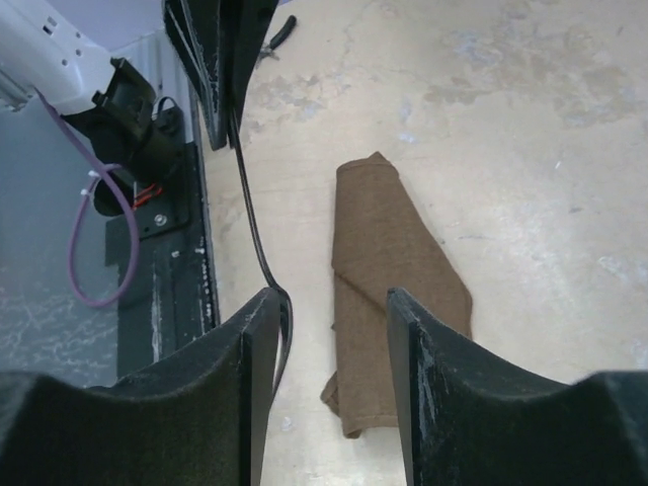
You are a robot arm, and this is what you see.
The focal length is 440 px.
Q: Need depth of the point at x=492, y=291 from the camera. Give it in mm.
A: Roughly 396 millimetres.
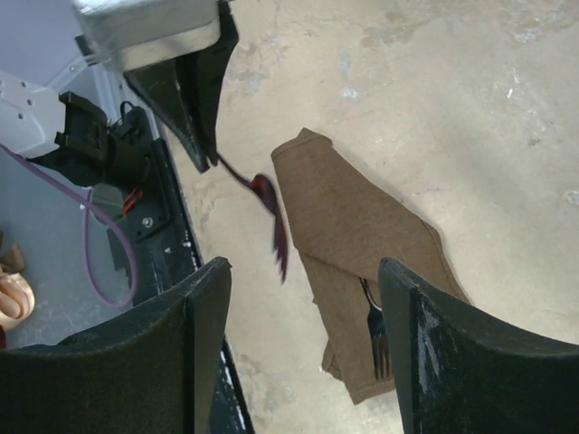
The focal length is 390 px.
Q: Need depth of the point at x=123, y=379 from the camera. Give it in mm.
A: Roughly 62 millimetres.
